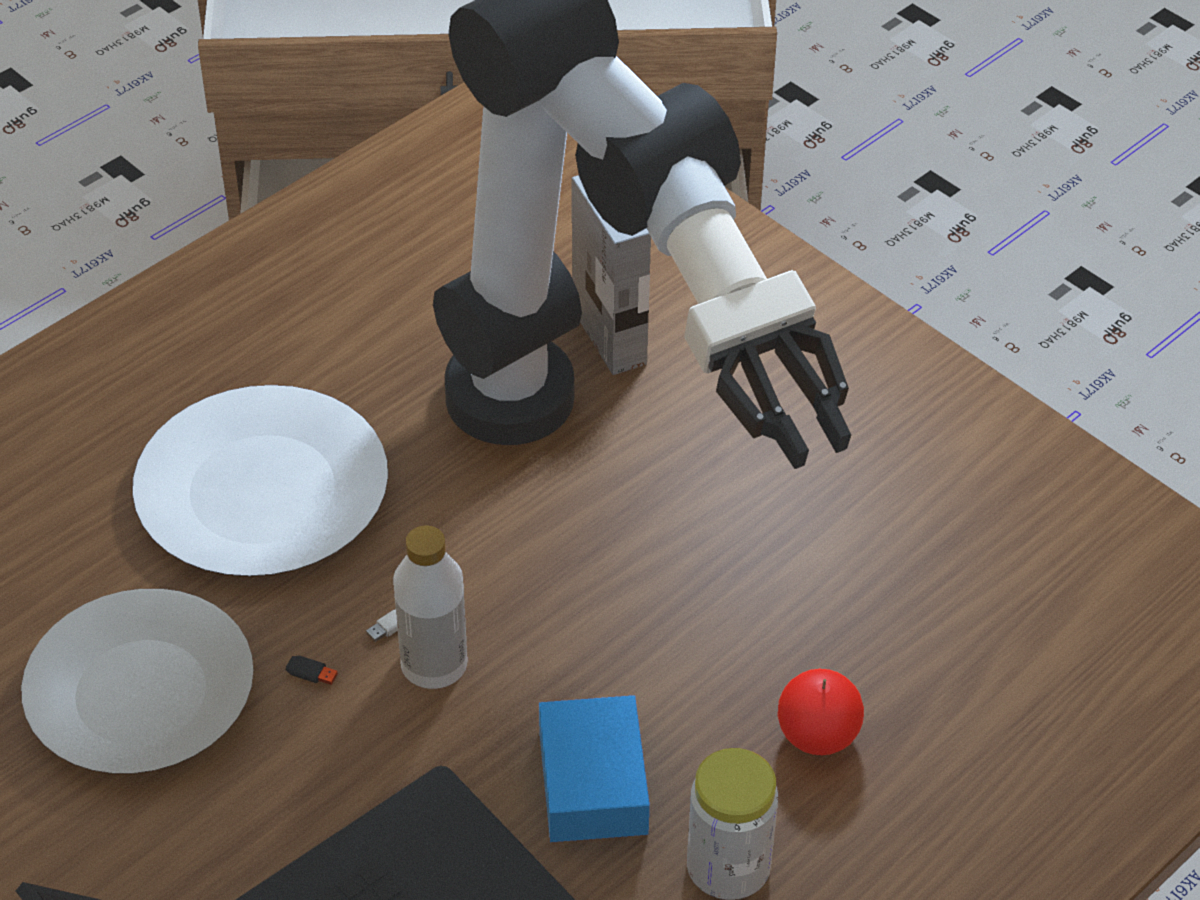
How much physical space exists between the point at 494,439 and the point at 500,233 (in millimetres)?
234

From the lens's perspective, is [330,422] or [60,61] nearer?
[330,422]

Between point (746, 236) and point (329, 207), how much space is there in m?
0.402

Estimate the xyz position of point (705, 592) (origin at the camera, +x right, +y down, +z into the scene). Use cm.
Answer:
(8.8, 11.9, 203.2)

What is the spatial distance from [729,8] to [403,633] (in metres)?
1.270

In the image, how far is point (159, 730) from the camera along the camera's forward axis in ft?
6.328

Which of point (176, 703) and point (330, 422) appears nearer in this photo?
point (176, 703)

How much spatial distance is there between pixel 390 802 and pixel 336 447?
1.240ft

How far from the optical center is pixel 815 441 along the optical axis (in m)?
2.148

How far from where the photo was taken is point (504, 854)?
1.844 m

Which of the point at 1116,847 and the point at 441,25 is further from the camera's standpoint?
the point at 441,25

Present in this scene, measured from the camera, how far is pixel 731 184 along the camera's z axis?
3.277 metres

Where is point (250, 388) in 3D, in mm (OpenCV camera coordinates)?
(-310, -55, 2160)

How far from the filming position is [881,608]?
79.60 inches

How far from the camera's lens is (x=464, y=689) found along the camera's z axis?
196.3 centimetres

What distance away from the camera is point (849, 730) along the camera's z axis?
1888 mm

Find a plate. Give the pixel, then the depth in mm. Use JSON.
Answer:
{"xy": [137, 680], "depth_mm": 1962}

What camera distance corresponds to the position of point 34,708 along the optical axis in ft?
6.311
